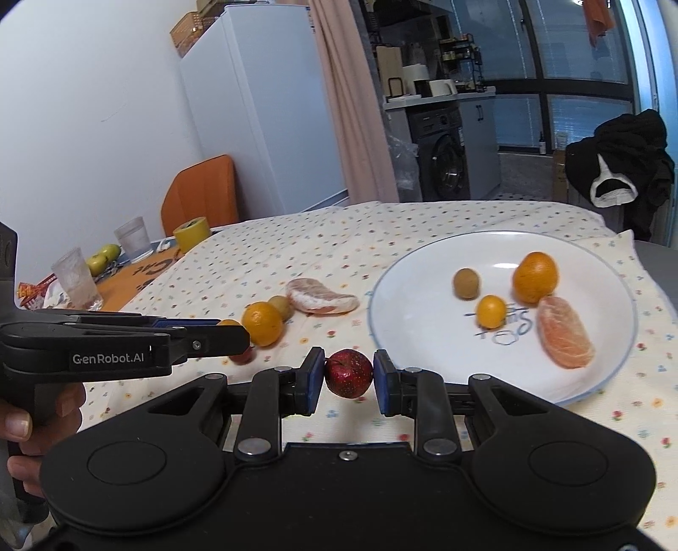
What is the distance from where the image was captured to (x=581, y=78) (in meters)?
1.527

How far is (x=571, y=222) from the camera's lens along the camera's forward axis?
346 millimetres

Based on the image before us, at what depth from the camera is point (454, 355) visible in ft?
0.709

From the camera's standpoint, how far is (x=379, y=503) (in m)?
0.043

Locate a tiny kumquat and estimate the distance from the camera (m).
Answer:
[491, 311], 0.218 m

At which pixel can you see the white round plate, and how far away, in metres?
[407, 330], 0.237 metres

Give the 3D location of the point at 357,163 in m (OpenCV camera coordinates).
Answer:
(0.035, -0.486, 1.250)

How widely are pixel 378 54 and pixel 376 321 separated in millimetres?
1650

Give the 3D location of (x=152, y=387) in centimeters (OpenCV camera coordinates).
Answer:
(-19.3, 10.5, 25.7)

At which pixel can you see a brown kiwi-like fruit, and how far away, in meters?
[466,283], 0.256 meters

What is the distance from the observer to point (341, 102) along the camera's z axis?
112.9cm

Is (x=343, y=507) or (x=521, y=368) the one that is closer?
(x=343, y=507)

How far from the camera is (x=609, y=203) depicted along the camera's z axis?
749 mm

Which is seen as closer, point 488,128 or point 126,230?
point 126,230

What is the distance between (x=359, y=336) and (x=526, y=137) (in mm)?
2719

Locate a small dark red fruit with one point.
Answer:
(349, 373)

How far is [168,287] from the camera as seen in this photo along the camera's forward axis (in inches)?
16.74

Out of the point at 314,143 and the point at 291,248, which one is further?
the point at 314,143

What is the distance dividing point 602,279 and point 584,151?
0.942 metres

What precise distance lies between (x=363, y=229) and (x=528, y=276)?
262 millimetres

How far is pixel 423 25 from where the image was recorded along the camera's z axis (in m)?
2.028

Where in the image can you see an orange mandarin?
[534,276]

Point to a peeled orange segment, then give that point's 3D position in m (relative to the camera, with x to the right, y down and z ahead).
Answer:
(564,337), at (0.142, 0.037, 0.170)
